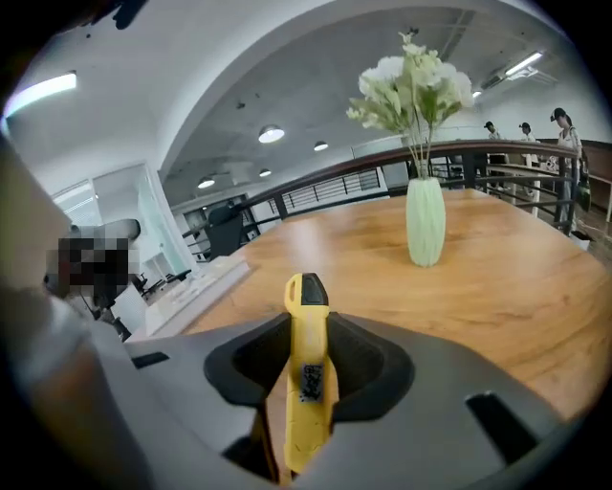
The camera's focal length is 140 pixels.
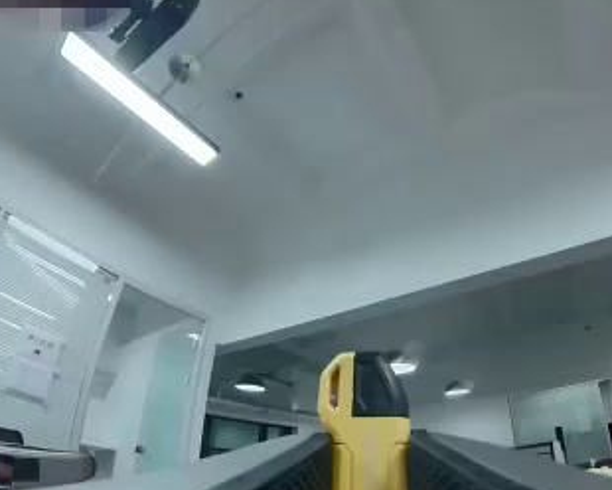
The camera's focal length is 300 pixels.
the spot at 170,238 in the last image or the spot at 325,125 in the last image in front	The spot at 325,125 in the last image
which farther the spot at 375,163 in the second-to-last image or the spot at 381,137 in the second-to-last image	The spot at 381,137 in the second-to-last image
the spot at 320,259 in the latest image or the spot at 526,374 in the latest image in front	The spot at 320,259 in the latest image
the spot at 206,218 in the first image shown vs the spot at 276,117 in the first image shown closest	The spot at 276,117 in the first image shown
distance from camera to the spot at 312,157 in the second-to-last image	6.14 metres
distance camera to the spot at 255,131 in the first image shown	3.99 metres
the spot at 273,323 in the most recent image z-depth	2.65 metres
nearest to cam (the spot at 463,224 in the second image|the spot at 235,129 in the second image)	The spot at 463,224 in the second image
